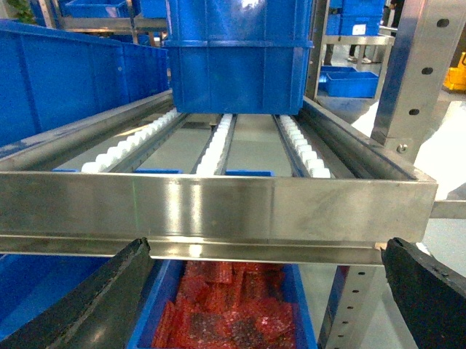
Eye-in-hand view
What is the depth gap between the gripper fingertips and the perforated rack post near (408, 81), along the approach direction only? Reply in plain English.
In the pointing direction, the distance still to close between the jaws and the perforated rack post near (408, 81) is 28.4 cm.
